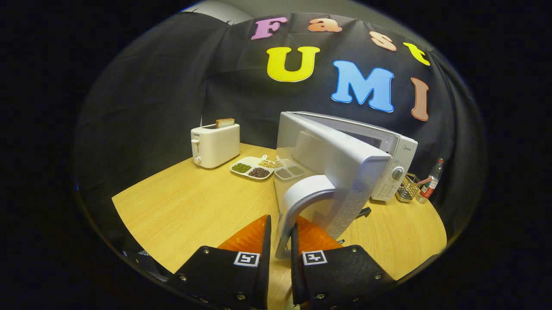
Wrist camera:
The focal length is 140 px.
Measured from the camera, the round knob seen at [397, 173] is 295 millimetres away.
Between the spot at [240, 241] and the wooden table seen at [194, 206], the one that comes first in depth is the spot at [240, 241].
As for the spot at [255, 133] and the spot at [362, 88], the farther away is the spot at [255, 133].
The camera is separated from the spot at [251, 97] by 755 millimetres.
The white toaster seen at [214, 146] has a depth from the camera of 473 millimetres.
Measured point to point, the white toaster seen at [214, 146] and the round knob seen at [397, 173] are 603 millimetres apart.
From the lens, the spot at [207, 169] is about 486 millimetres away.
